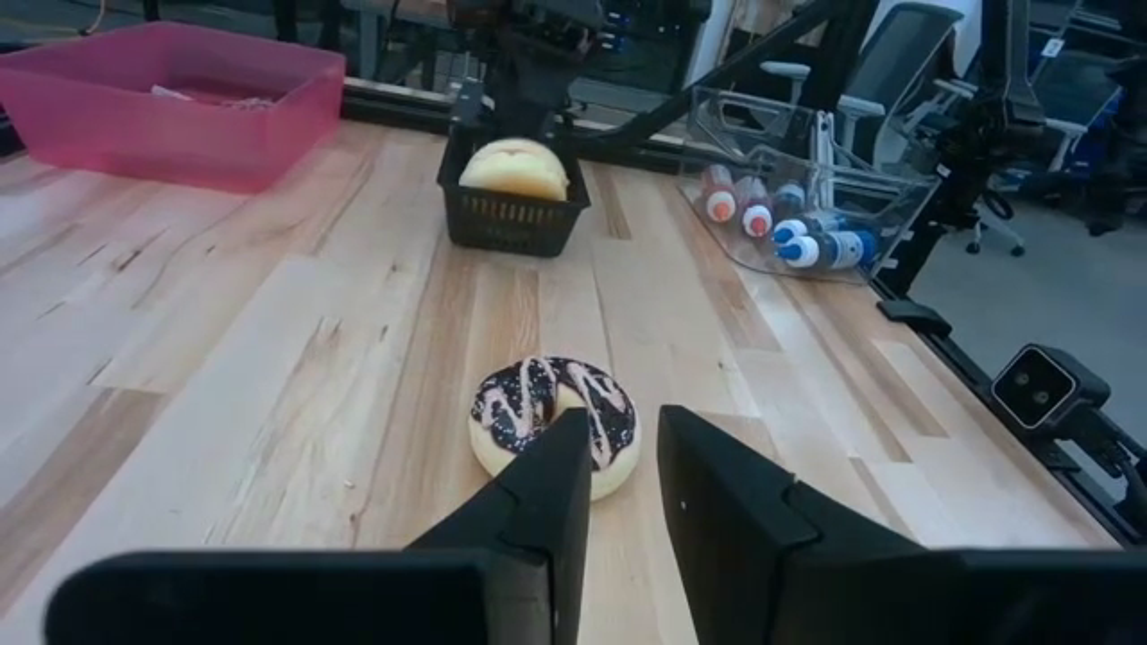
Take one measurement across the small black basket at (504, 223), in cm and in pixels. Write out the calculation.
Real size ~ 10.4 cm
Edge pixels: (438, 182), (578, 214)
Size in the image = sqrt((578 - 438)**2 + (214 - 182)**2) = 144 px
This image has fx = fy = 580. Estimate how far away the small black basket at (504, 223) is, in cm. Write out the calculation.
Depth = focal length * real size / size in the image = 580 * 10.4 / 144 = 41.9 cm
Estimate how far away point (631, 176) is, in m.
0.687
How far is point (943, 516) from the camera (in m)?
0.307
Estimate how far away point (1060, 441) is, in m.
0.373
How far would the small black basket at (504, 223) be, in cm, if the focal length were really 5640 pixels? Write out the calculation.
Depth = focal length * real size / size in the image = 5640 * 10.4 / 144 = 407.3 cm
